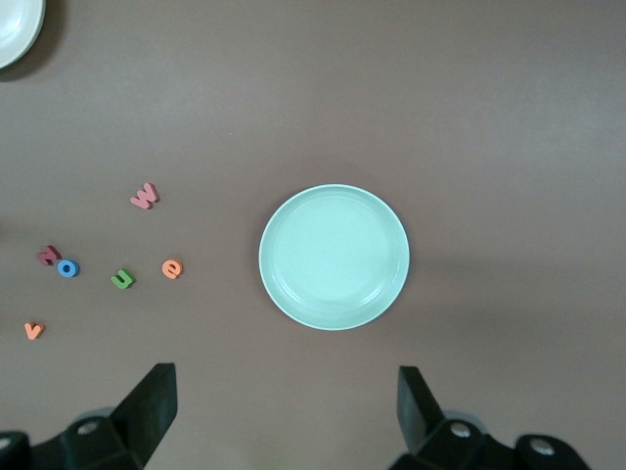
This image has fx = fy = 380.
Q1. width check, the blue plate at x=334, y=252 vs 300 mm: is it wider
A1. nope

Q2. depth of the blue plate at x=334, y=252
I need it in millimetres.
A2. 517 mm

